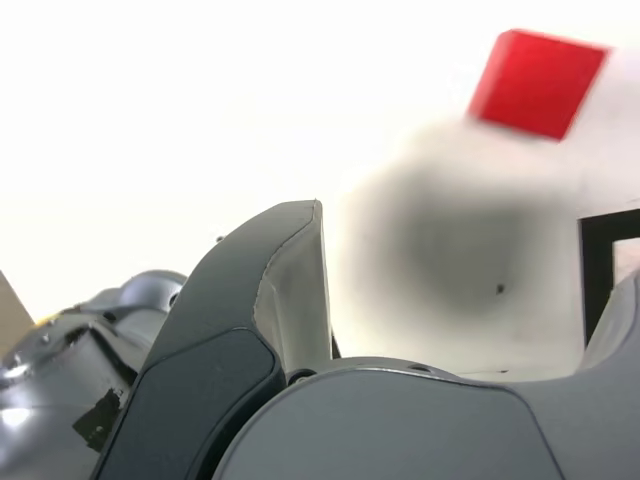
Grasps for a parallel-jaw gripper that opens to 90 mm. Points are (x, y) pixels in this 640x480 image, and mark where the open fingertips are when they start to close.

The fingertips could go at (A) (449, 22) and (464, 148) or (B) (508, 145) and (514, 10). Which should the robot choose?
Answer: B

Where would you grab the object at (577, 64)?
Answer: [[451, 109], [601, 37]]

